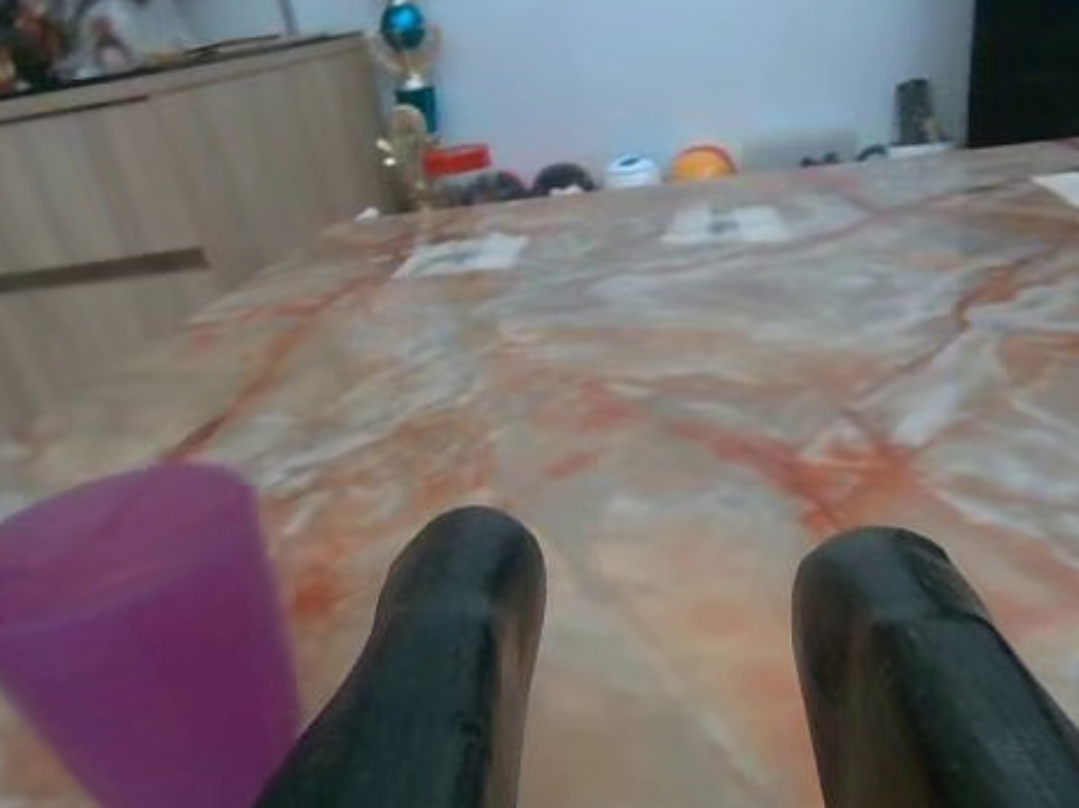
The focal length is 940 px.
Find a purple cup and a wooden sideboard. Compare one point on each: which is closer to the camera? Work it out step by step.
Purple cup: at (122, 641), depth ≈ 20.6 cm
Wooden sideboard: at (80, 194), depth ≈ 98.6 cm
Depths: 20.6 < 98.6
Closer to the camera: purple cup
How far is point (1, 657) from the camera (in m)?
0.205
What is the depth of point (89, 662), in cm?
20.6
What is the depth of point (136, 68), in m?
1.067
